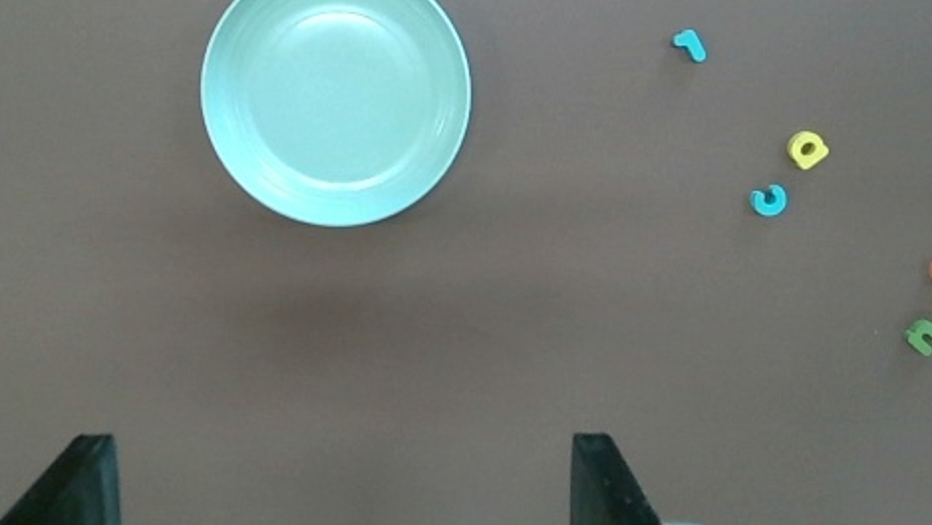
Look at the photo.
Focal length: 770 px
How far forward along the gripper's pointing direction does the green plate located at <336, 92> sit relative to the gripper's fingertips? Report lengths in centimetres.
42.8 centimetres
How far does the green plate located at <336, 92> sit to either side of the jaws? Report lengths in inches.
1.4 inches left
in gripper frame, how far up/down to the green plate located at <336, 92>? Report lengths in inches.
3.0 inches up
